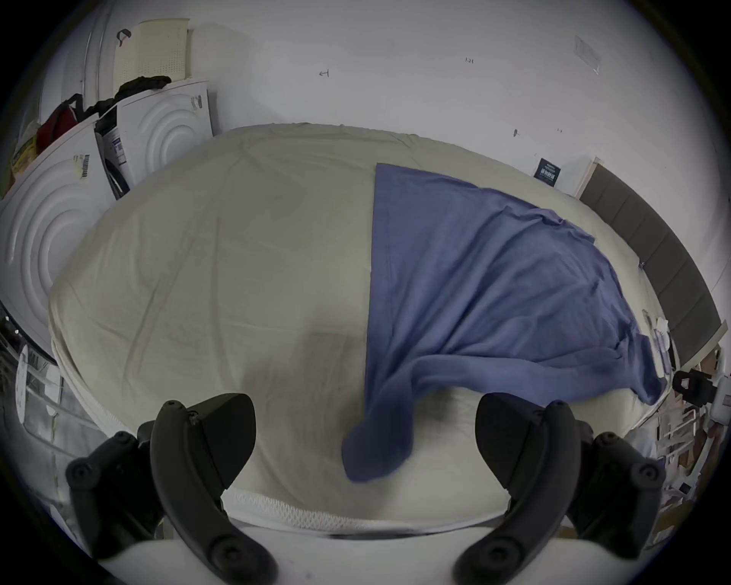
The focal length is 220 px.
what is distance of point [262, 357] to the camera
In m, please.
Around 0.154 m.
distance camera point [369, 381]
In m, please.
Around 0.152 m.
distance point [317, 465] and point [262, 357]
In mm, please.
Around 91 mm.
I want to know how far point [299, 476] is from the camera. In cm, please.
Around 10.5 cm.
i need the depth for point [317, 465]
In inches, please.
Around 4.4 in.
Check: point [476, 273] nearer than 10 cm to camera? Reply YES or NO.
NO.
